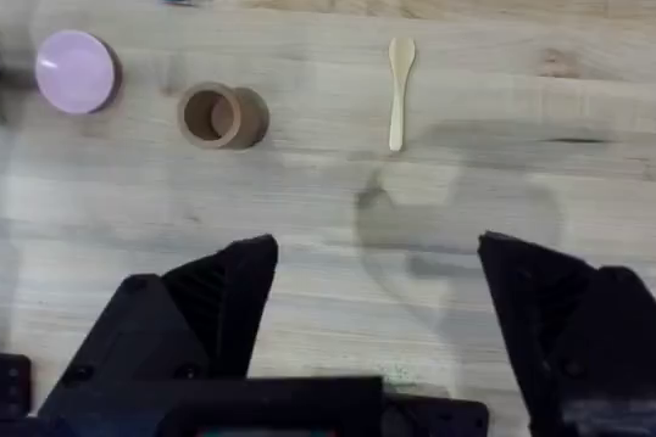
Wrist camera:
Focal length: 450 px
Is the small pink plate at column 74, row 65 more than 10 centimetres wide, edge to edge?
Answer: no
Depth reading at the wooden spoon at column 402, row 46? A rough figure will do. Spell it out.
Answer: forty-three centimetres
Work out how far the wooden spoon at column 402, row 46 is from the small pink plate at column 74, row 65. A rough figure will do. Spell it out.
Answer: thirty-two centimetres
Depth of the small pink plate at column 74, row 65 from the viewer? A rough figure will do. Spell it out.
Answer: forty-four centimetres
